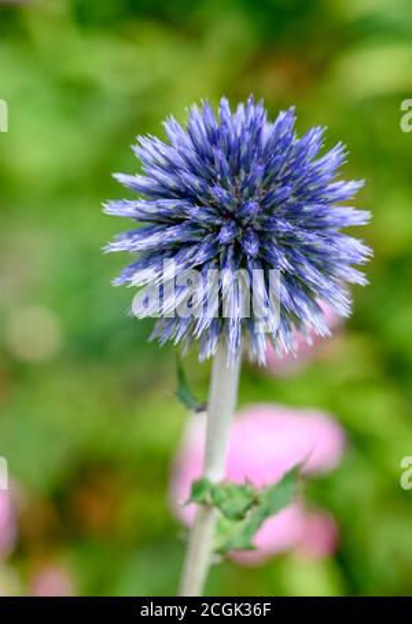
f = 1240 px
If I'm looking through this camera, how far away is the pink flower at pixel (265, 466)?
Options: 0.286m | 0.601m
0.286m

Looking at this photo, is pixel (389, 36) or the hairy stem at pixel (210, 468) farther from where the picture was taken?
Options: the hairy stem at pixel (210, 468) | pixel (389, 36)
pixel (389, 36)

Compute the depth of the spiky floret in camera coordinates.
Options: 0.193m | 0.115m
0.193m

Do you think the spiny leaf at pixel (256, 516) or pixel (106, 84) is closer to the camera?
Options: pixel (106, 84) | the spiny leaf at pixel (256, 516)
the spiny leaf at pixel (256, 516)

Does pixel (352, 408) sit beyond the 0.6m mark from the camera?
Options: No | Yes
No

How far is pixel (105, 329) from where the picture was taken?
Options: 0.352m | 0.219m
0.352m

Please estimate how far the spiny leaf at pixel (256, 516) lies from the pink flower at pixel (265, 466).
Options: 0.088m | 0.152m
0.088m

